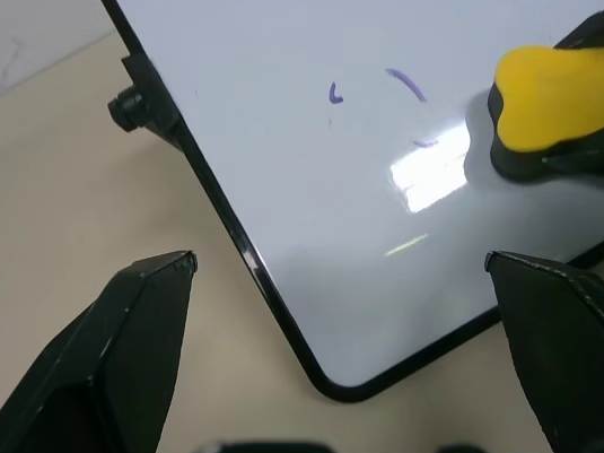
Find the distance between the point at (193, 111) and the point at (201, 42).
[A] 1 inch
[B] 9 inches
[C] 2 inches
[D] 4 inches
[A] 1 inch
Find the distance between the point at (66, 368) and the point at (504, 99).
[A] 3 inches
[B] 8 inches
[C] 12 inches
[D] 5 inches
[D] 5 inches
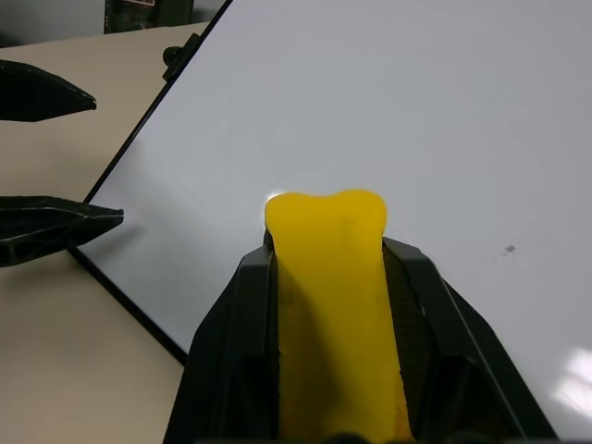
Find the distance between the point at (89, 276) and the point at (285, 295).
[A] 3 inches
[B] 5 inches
[B] 5 inches
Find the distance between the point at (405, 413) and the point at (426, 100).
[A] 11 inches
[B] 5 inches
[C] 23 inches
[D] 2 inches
[B] 5 inches
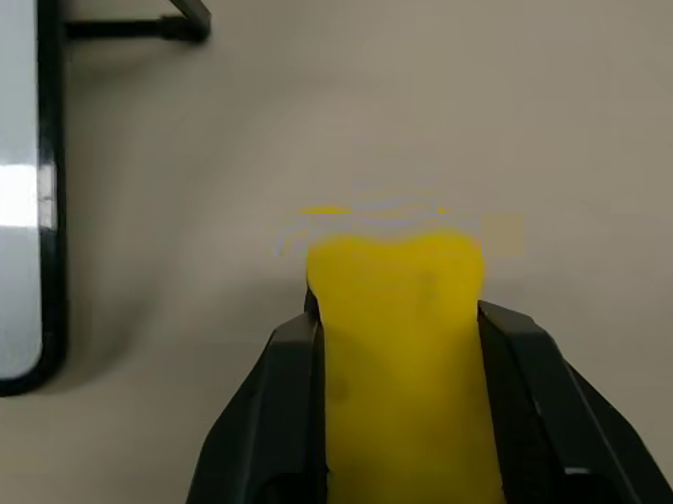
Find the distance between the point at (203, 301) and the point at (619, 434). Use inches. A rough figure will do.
3 inches
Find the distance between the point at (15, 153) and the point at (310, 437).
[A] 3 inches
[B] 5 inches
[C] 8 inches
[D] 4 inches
[A] 3 inches
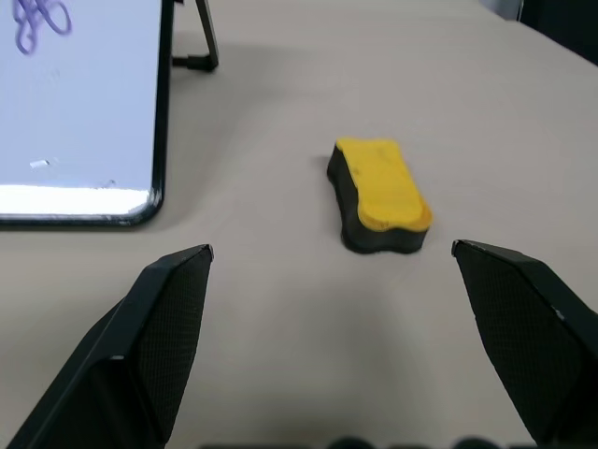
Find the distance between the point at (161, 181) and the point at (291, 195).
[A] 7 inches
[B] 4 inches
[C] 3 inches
[C] 3 inches
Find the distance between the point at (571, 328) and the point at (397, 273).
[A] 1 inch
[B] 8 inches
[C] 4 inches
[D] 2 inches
[C] 4 inches
